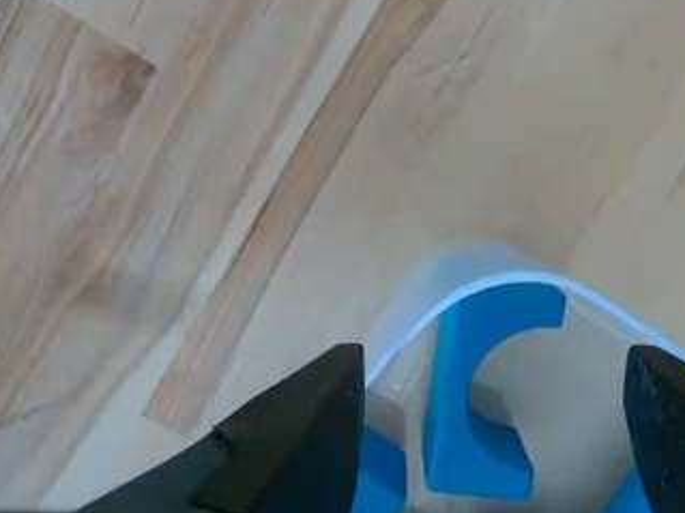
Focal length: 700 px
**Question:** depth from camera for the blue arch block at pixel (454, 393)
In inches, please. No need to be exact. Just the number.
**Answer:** 7

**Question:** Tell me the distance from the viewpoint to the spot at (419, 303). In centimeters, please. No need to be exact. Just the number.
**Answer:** 21

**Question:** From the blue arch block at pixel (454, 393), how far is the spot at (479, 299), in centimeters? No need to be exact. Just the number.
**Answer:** 3

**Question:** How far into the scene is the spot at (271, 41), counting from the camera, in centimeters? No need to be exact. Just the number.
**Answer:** 20

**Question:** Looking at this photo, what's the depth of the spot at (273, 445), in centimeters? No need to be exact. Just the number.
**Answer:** 7

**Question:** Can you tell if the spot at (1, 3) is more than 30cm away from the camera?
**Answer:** No

